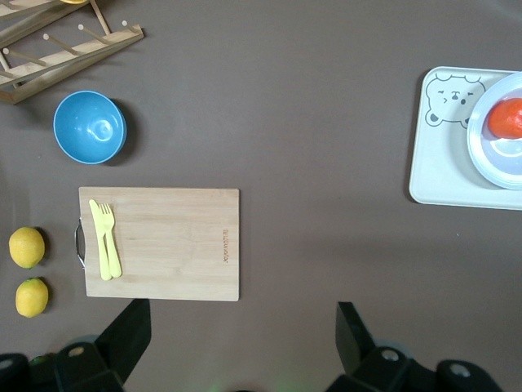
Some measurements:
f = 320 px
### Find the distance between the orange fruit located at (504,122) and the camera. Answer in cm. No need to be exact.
57

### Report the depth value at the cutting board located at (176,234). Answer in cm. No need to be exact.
65

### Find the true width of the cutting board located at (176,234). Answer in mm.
323

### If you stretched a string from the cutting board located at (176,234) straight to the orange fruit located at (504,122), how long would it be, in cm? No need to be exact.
65

